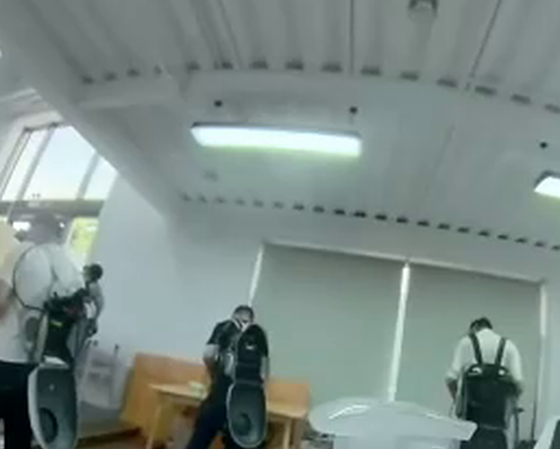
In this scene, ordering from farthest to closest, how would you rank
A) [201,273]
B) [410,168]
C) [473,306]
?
[201,273] > [473,306] > [410,168]

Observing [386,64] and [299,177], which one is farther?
[299,177]

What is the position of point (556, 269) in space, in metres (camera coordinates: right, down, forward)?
(3.376, 0.369, 3.207)

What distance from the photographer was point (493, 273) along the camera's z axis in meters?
3.392

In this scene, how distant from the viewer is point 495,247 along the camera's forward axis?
3464 millimetres

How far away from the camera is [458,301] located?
3.430 m

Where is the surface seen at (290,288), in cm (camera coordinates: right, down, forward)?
(12.1, 76.0, 392.0)

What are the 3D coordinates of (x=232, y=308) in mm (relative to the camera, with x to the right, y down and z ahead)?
(-582, 964, 3827)

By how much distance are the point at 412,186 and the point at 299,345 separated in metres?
2.152

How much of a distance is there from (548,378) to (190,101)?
179.25 inches

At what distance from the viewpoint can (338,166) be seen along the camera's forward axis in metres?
3.121

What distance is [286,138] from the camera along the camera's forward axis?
7.725 feet

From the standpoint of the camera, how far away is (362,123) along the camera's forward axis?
2531 millimetres

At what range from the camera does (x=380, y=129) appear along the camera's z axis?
254.6 cm

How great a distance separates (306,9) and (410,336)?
127.01 inches

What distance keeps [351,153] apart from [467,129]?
88.9 centimetres

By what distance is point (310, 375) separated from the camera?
346.7 centimetres

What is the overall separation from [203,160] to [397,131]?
1.961 meters

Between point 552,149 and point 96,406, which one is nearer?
point 552,149

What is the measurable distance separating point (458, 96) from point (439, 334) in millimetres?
2589

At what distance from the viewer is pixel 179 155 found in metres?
3.552

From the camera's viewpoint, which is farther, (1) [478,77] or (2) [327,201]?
(2) [327,201]

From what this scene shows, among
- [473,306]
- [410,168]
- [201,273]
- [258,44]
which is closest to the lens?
[258,44]
